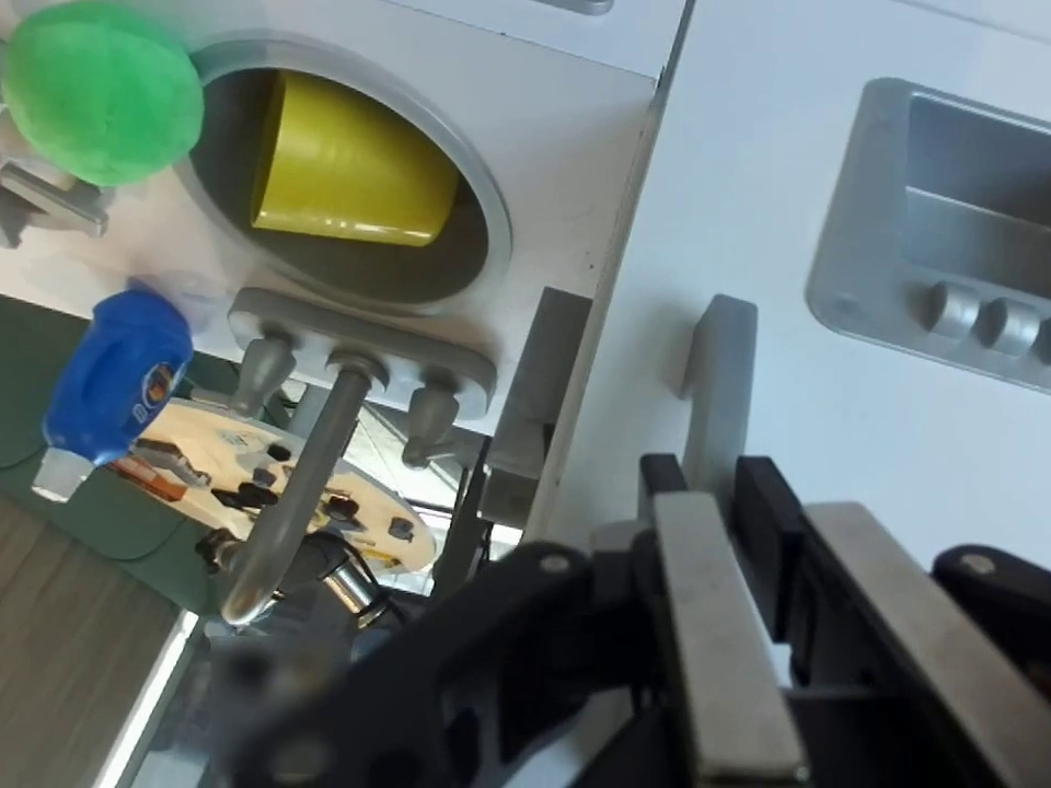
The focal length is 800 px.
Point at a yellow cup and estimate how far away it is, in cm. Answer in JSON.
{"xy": [354, 164], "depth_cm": 34.8}
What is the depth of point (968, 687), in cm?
8.7
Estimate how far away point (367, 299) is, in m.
0.42
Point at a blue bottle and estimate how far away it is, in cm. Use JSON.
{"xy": [118, 377], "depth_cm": 46.3}
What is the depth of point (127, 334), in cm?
46.7
